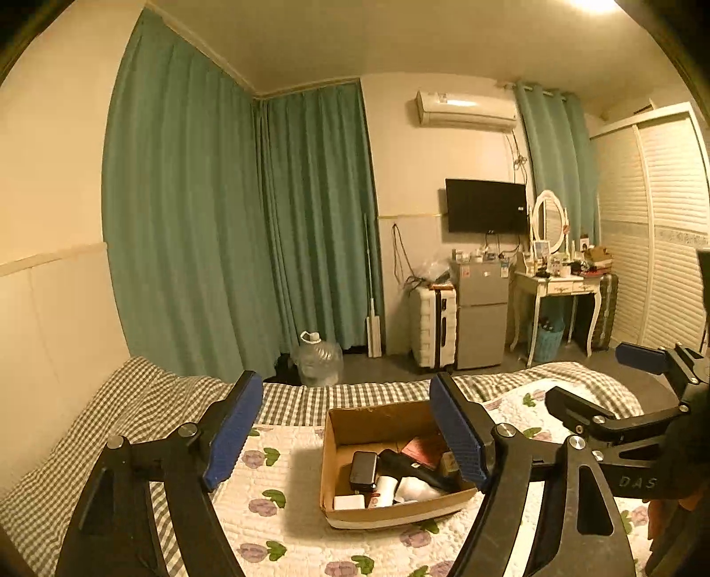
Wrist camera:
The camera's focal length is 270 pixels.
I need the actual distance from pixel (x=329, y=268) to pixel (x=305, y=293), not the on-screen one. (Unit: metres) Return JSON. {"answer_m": 0.301}
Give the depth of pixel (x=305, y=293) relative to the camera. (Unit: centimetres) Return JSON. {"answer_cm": 236.6}
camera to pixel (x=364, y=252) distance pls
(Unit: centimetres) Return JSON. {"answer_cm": 223.7}
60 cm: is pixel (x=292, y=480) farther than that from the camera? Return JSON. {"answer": false}
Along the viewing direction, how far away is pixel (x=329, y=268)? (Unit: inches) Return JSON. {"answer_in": 90.6}
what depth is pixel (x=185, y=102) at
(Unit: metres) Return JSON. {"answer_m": 1.031}
